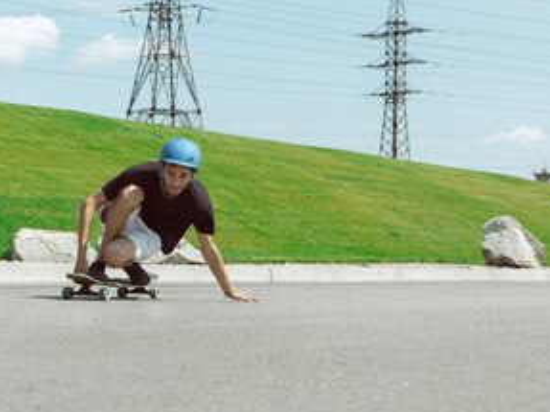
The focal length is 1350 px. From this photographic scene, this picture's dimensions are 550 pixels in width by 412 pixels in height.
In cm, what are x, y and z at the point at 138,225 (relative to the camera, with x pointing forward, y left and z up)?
(1112, 112, -16)

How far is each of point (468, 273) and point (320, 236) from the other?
3.79m

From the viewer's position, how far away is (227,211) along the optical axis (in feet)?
81.7

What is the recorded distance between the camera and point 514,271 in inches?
887

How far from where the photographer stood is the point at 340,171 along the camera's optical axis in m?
35.1

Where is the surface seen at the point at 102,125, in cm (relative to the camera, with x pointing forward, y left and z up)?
(3247, 415, 194)

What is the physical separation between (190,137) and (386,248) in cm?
990

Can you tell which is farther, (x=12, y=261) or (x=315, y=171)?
(x=315, y=171)

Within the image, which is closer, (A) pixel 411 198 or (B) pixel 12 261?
(B) pixel 12 261

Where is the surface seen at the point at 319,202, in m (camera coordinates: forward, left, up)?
(28.67, -0.92, 0.08)

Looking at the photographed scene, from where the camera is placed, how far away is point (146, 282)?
1173cm

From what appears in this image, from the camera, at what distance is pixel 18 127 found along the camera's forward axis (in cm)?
2964

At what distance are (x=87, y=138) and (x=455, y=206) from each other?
29.9 ft

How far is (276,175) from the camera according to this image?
3114cm

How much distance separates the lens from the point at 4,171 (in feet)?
79.6

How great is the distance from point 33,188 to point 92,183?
1975 millimetres

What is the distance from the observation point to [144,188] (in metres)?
10.8

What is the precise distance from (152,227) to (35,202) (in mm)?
11256

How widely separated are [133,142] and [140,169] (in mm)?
20366

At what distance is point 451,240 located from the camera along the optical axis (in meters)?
27.8
